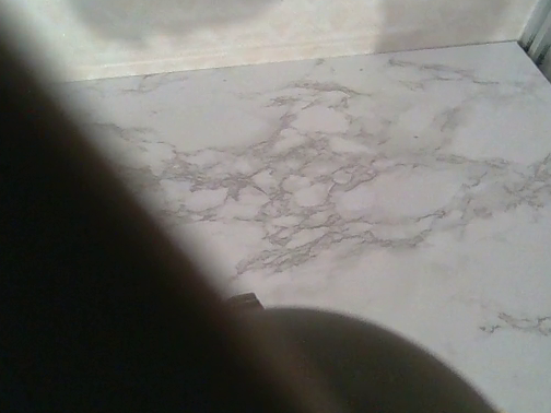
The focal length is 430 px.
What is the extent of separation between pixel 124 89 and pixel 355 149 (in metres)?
0.26

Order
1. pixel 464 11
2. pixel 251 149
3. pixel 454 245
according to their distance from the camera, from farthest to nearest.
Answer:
pixel 464 11 > pixel 251 149 > pixel 454 245

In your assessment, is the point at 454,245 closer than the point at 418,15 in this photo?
Yes

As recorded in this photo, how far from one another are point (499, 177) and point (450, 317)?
0.519 ft

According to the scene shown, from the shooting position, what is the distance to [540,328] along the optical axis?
31.8cm

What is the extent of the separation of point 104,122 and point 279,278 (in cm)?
25.1

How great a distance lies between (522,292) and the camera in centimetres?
33.5

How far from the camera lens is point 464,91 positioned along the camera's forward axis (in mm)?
475

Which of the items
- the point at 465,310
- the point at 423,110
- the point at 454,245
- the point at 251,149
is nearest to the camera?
the point at 465,310

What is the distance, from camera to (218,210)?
1.249 feet

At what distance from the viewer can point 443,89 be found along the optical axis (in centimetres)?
47.7

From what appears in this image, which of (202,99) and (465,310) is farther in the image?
(202,99)

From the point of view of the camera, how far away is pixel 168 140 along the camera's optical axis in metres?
0.43

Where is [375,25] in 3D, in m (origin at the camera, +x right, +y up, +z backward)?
(0.113, 0.203, -0.483)

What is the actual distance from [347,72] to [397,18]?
0.08 m

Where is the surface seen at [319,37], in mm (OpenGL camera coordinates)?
(50, 190, -486)

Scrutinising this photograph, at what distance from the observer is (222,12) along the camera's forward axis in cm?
44.2

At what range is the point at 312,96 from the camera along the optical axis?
0.47 meters

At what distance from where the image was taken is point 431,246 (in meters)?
0.36

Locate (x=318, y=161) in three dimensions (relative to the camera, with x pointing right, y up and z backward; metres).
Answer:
(0.042, 0.043, -0.414)

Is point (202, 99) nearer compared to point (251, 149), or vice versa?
point (251, 149)

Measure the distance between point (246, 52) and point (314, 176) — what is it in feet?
0.59

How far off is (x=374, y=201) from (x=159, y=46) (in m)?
0.28
